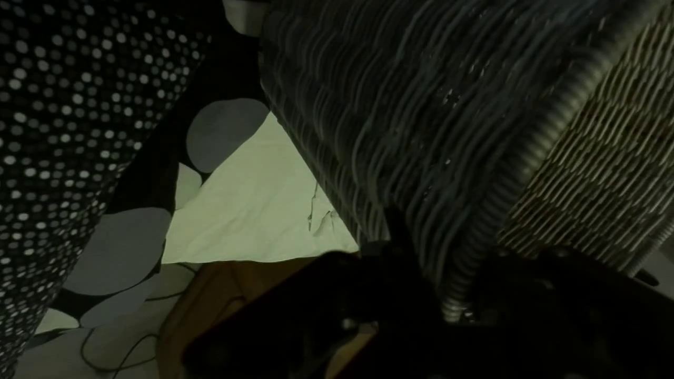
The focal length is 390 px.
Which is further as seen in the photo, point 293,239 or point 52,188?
point 293,239

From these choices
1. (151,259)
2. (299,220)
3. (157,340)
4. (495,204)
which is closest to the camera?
(495,204)

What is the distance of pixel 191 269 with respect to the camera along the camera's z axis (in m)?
1.664

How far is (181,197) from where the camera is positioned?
42.9 centimetres

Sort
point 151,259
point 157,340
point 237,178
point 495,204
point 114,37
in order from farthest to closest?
1. point 157,340
2. point 237,178
3. point 151,259
4. point 114,37
5. point 495,204

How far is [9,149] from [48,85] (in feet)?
0.113

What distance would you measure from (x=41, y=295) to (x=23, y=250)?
0.194 feet

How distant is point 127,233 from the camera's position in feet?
1.146

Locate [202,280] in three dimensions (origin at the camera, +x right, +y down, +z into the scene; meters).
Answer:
(-0.574, 0.378, 1.627)

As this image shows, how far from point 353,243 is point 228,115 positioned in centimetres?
44.6

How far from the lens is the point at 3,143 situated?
17.6 cm

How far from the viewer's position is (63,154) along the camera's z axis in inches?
7.74

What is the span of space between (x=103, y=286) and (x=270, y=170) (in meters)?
0.246

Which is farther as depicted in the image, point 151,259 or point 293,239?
point 293,239

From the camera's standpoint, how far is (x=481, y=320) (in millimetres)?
111

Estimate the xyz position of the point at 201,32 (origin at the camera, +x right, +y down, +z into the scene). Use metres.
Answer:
(-0.084, -0.097, 0.236)

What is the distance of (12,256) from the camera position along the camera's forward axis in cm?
21.2

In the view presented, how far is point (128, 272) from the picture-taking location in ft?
1.272

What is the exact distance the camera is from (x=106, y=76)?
7.71 inches

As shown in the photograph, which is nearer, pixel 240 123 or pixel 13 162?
pixel 13 162

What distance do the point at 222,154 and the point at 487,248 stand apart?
14.04 inches

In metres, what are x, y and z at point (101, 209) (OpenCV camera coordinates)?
(-0.157, 0.012, 0.256)
